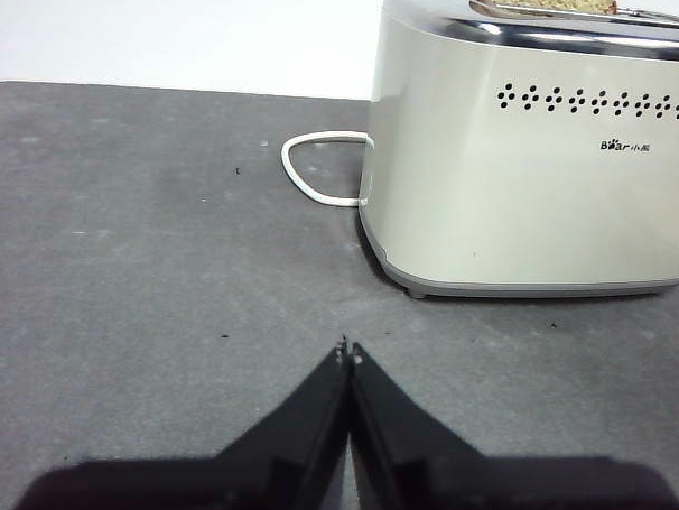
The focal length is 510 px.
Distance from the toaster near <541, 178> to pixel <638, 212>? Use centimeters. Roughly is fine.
8 centimeters
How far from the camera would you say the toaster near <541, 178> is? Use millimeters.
298 millimeters
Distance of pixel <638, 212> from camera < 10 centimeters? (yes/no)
no
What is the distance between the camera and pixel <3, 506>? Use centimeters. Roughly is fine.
22 centimeters
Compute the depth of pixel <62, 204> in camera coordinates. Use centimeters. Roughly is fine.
43 centimeters
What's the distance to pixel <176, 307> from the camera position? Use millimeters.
331 millimeters
